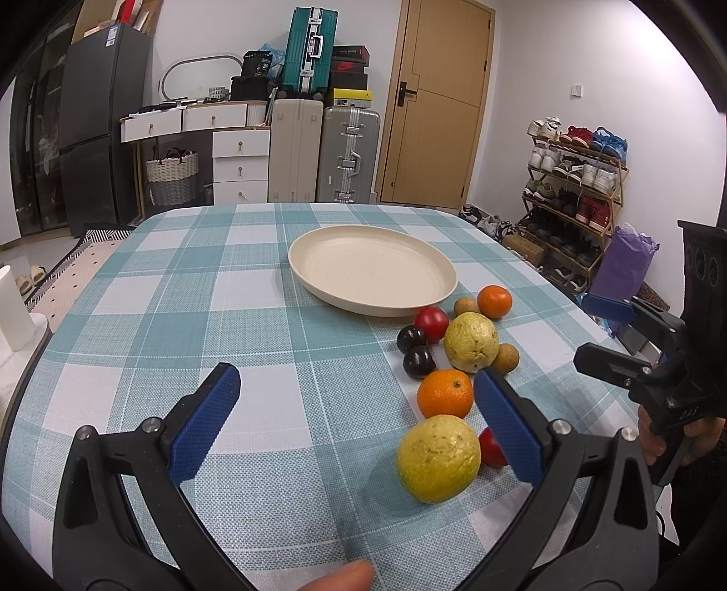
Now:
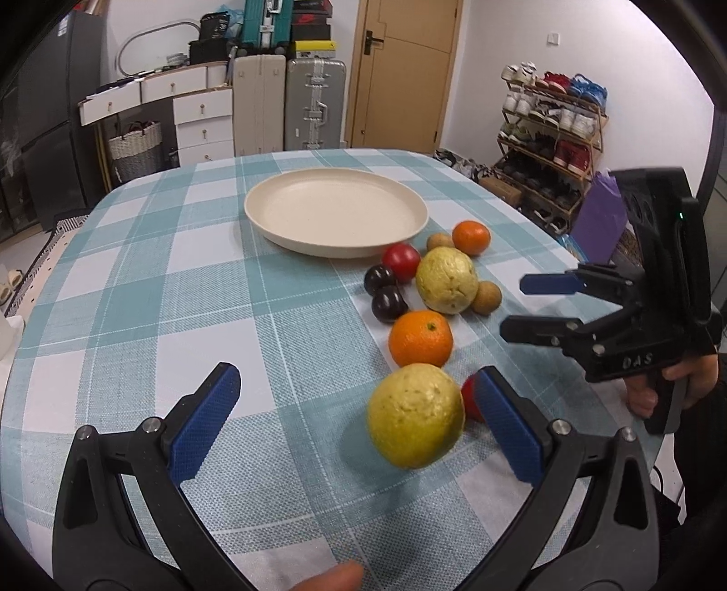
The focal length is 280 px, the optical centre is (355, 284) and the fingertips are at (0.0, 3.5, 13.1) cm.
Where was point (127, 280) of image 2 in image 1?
[169, 309]
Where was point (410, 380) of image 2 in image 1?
[438, 428]
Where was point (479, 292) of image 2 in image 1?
[499, 355]
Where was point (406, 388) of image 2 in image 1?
[434, 434]
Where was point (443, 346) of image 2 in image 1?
[466, 401]
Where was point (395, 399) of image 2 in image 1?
[425, 443]
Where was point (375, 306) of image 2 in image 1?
[406, 363]
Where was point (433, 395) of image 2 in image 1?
[456, 441]
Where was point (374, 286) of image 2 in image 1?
[407, 345]
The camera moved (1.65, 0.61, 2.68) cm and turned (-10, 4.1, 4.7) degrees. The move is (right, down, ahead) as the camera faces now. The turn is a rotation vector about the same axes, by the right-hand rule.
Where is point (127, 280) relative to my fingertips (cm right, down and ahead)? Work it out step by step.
Same point in image 1: (169, 309)
Lens distortion: too large to triangulate
Estimated depth: about 22.3 cm
Right of the camera: about -24.2 cm
Down from the camera: about -0.5 cm
From the fingertips = (right, down, depth) - fingertips = (-24.2, -0.5, 22.3) - (0.0, 3.5, 13.1) = (-24.2, -4.0, 9.2) cm
Between the fingers? no
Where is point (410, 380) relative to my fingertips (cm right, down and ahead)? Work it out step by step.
Same point in image 1: (438, 428)
Lens distortion: too large to triangulate
Estimated depth: about 13.2 cm
Right of the camera: about 2.7 cm
Down from the camera: about 4.8 cm
From the fingertips = (right, down, depth) - fingertips = (2.7, 4.8, 13.2) - (0.0, 3.5, 13.1) = (2.7, 1.3, 0.1) cm
Between the fingers? maybe
